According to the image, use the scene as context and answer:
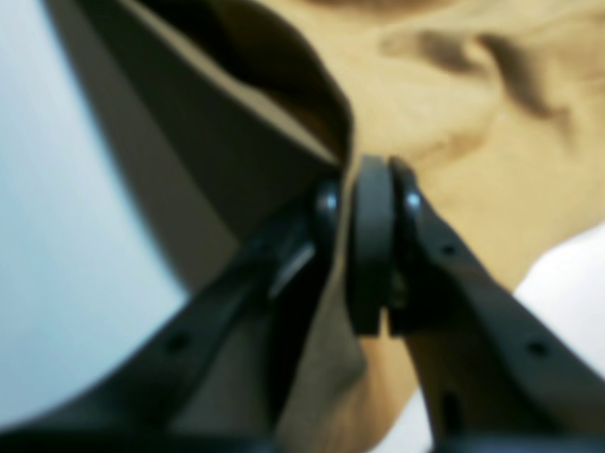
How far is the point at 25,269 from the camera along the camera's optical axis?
0.140 meters

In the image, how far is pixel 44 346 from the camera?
5.44 inches

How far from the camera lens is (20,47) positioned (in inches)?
5.70

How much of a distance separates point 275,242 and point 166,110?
8.0 cm

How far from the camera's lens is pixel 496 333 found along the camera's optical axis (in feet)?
0.202

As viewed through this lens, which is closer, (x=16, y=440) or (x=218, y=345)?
(x=16, y=440)

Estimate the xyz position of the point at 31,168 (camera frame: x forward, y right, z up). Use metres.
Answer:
(0.142, -0.083, 0.018)

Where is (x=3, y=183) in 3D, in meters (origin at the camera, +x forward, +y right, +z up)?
(0.140, -0.090, 0.013)

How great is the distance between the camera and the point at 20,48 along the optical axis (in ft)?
0.475

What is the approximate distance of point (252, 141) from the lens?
0.147 meters

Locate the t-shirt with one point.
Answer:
(552, 81)

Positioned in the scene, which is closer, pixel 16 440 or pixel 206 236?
pixel 16 440

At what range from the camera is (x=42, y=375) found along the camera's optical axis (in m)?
0.137

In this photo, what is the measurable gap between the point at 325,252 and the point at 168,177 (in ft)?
0.248

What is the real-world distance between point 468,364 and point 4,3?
0.172 metres

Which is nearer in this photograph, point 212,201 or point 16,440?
point 16,440

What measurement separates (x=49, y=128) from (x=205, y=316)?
0.108 metres

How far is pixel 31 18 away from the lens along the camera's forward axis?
14.6 cm
